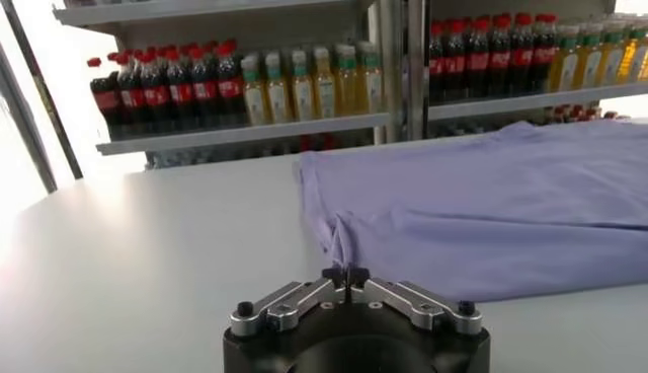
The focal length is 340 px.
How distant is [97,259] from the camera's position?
30.8cm

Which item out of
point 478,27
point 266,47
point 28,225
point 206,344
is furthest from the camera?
point 266,47

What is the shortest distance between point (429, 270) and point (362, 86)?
0.833 meters

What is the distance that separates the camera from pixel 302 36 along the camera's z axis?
1.242m

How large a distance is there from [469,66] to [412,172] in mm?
770

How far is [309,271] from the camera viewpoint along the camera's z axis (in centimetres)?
27.4

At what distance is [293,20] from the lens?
3.987 feet

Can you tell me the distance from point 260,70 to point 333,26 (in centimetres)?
40.9

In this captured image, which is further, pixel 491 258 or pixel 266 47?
pixel 266 47

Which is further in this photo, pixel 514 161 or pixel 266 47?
pixel 266 47

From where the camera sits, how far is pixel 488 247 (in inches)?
10.85

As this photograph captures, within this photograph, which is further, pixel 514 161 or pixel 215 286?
pixel 514 161

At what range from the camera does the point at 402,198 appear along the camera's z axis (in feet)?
1.195

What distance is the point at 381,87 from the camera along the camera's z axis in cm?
100.2

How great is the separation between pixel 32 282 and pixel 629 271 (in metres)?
0.471

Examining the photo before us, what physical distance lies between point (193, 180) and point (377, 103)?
2.304 feet

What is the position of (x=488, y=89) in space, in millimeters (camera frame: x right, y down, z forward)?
(522, -323, 1054)

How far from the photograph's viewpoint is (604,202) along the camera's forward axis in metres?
0.322

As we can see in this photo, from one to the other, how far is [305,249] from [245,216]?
9.6 cm

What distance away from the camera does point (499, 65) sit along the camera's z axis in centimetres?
101.3

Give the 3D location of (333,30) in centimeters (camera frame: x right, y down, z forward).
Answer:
(3.6, -60.1, 124.6)

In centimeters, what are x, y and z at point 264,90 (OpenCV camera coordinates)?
(-17.7, -30.2, 100.0)

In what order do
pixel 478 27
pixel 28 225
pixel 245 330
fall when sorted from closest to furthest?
pixel 245 330 → pixel 28 225 → pixel 478 27
